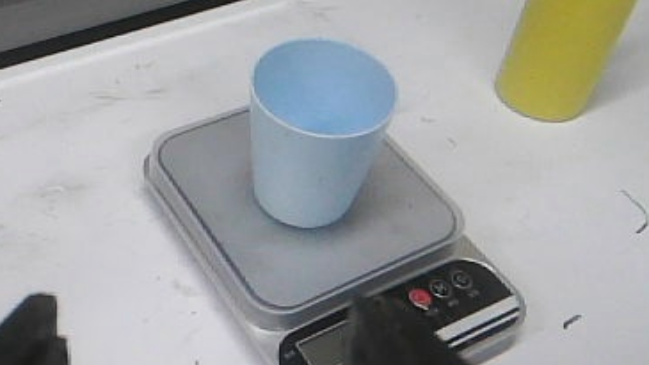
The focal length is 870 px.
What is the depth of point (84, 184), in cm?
54.0
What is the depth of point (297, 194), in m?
0.453
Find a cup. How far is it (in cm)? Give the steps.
Location: (320, 107)
Endpoints: (323, 40), (323, 225)
Size in pixels = 225 − 40 = 185 px
Actual size ≈ 9.8 cm
Depth = focal length × actual size ÷ size in pixels = 870 × 9.8 ÷ 185 = 46.1 cm
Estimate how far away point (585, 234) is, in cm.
53.0
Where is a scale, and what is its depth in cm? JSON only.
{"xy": [285, 278], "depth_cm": 45.4}
